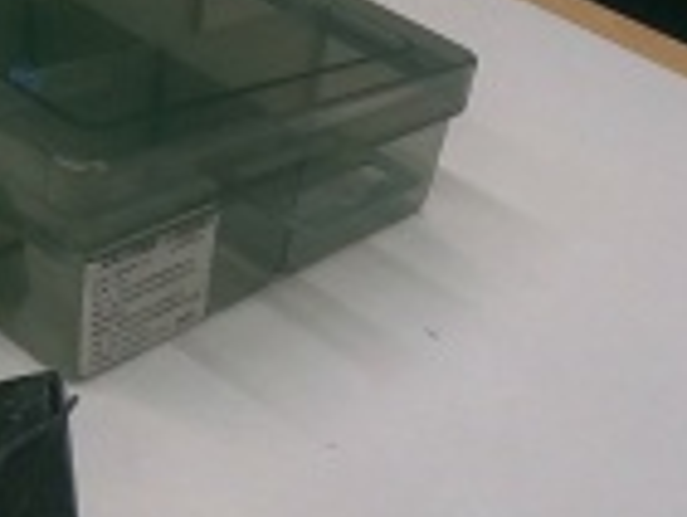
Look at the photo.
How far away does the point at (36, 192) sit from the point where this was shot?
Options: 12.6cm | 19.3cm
19.3cm
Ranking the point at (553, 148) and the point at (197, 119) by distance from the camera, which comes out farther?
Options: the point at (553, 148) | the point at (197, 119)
the point at (553, 148)
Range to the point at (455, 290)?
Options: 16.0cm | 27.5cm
27.5cm
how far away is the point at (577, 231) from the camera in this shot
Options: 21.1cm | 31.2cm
31.2cm
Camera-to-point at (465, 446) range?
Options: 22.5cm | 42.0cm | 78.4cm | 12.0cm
22.5cm
